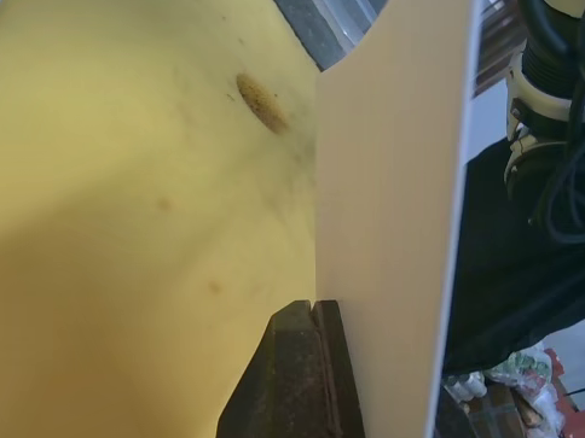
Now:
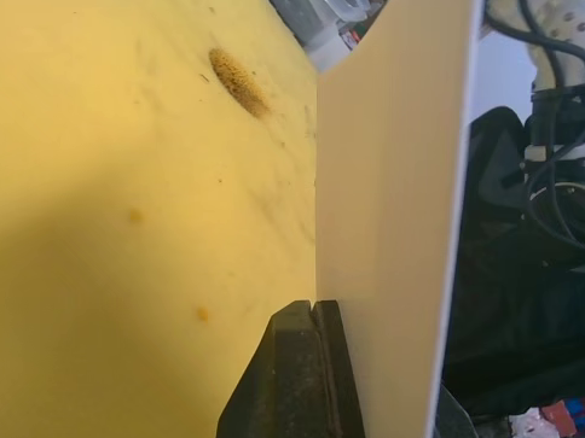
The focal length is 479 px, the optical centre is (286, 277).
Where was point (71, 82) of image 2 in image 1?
[120, 98]
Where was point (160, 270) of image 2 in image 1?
[183, 248]
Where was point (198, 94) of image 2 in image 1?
[224, 111]
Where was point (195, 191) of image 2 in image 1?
[216, 190]
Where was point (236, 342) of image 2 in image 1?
[244, 313]
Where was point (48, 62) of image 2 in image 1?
[104, 81]
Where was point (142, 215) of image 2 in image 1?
[171, 204]
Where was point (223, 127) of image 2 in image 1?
[244, 139]
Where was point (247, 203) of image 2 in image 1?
[261, 203]
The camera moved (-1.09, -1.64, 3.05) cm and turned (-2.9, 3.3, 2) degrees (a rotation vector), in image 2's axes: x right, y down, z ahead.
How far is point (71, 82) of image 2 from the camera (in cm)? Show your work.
In image 1: (120, 98)
Lens distortion: small
Corrected for the turn = (120, 98) rotated by (2.9, -3.3, -2) degrees = (78, 72)
Parallax in y = 72 - 82 = -10 px
Pixels from centre = 72 - 277 = -205 px
Depth = (focal length * move down - pixels from centre * move ahead) / parallax = (479 * (-1.64) - (-205) * 3.05) / (-10) = (-785.56 - (-625.25)) / (-10) = -160.31 / (-10) = 16.0 cm
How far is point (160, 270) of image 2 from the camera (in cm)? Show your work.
In image 1: (183, 248)
Lens distortion: small
Corrected for the turn = (183, 248) rotated by (2.9, -3.3, -2) degrees = (152, 227)
Parallax in y = 227 - 270 = -43 px
Pixels from centre = 227 - 277 = -50 px
Depth = (focal length * move down - pixels from centre * move ahead) / parallax = (479 * (-1.64) - (-50) * 3.05) / (-43) = (-785.56 - (-152.5)) / (-43) = -633.06 / (-43) = 14.7 cm
